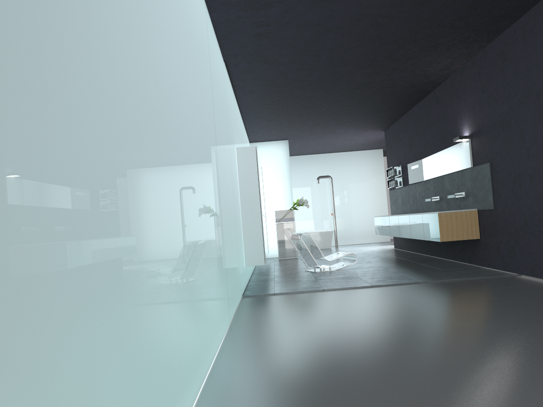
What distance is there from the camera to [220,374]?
362 cm

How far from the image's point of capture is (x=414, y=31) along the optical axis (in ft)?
22.8

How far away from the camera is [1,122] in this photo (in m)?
1.08

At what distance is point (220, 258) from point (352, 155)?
14.8 metres

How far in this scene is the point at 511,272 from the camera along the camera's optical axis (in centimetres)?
762

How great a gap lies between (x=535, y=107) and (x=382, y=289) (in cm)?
337

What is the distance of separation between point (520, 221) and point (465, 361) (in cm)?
457

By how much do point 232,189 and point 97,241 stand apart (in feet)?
18.7

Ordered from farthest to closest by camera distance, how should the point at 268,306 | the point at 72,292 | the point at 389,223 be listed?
the point at 389,223, the point at 268,306, the point at 72,292

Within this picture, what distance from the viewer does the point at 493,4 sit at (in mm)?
6260

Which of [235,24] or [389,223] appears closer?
[235,24]

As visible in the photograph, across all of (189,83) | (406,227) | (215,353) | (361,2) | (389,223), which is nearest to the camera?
(189,83)

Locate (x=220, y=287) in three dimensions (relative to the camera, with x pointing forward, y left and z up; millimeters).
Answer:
(4827, 525, -758)

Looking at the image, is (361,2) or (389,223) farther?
(389,223)

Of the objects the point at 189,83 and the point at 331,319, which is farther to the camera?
the point at 331,319

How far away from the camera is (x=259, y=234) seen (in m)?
8.68

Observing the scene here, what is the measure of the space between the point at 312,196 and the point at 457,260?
954 cm

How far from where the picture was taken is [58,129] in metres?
1.37

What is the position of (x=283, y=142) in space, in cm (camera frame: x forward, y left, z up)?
(1521, -40, 230)

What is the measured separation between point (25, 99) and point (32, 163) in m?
0.16

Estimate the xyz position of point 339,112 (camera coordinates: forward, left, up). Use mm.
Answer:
(11877, -1721, 2570)

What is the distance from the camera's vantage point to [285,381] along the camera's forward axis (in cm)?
335

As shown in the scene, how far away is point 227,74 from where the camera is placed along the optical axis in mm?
8187
